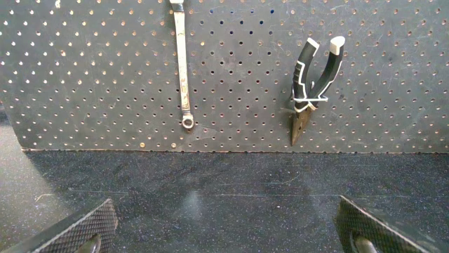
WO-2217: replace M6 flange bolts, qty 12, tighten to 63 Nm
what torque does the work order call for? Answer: 63 Nm
With 40 centimetres more along my pointing direction, would I still be short of the pegboard seen at (83, 77)? Answer: no
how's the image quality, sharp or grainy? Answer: Somewhat grainy and low-res
Is the long silver wrench seen at (182, 63) less than 20 centimetres from where the fingers end? Answer: no
Does the end effector have to travel left to line up with the pegboard seen at (83, 77)? Answer: yes
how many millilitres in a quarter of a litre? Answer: 250 ml
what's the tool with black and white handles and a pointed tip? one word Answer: Pliers
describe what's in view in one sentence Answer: Two hand tools hang on a perforated grey board above a dark, worn surface, with the gripper's fingers showing at the bottom corners.
